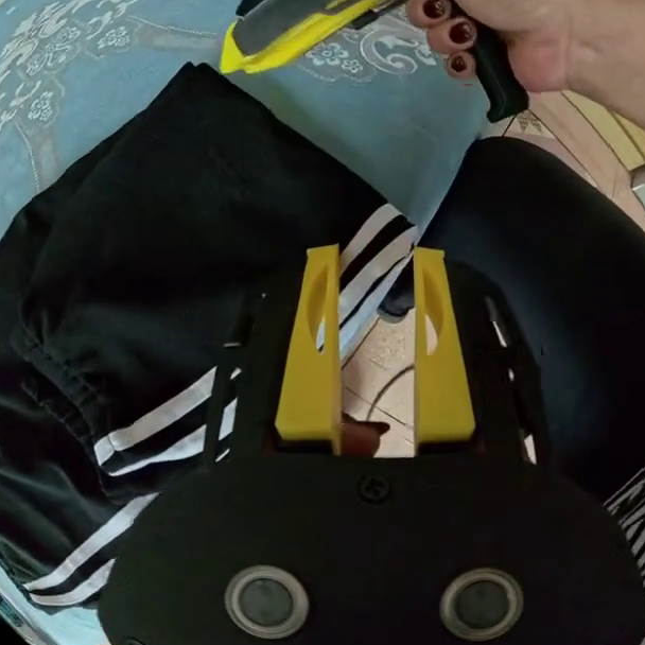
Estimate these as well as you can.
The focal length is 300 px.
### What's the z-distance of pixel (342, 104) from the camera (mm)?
264 mm

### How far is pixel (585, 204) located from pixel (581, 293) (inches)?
3.7 in

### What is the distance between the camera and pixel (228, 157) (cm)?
22.7 cm

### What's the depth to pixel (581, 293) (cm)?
21.1 cm

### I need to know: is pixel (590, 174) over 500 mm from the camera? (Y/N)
Y

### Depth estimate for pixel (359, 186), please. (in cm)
22.8 cm

